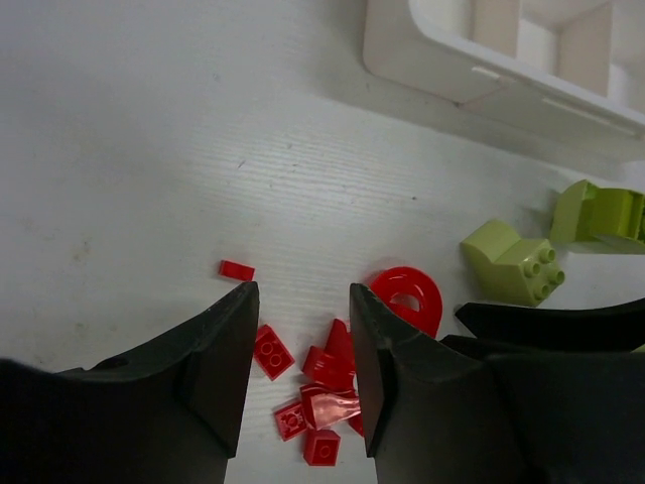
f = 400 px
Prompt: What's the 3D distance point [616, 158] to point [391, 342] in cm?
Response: 34.2

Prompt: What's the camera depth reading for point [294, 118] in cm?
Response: 21.6

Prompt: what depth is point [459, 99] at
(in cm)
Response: 24.8

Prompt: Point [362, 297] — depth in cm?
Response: 12.3

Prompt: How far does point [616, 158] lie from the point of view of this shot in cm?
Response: 32.4

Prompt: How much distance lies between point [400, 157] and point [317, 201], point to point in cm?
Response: 6.3

